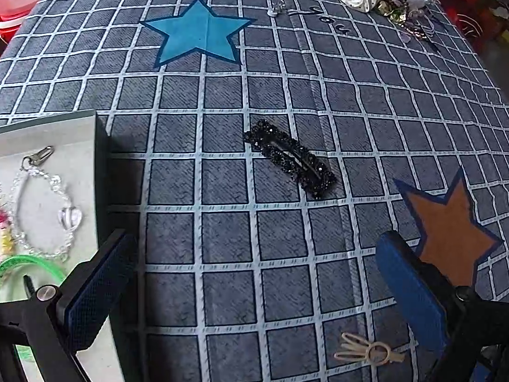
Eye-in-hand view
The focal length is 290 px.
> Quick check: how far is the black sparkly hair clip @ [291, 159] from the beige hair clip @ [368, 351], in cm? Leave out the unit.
16
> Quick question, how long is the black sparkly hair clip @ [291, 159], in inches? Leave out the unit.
3
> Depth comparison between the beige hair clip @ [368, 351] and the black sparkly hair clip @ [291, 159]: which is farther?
black sparkly hair clip
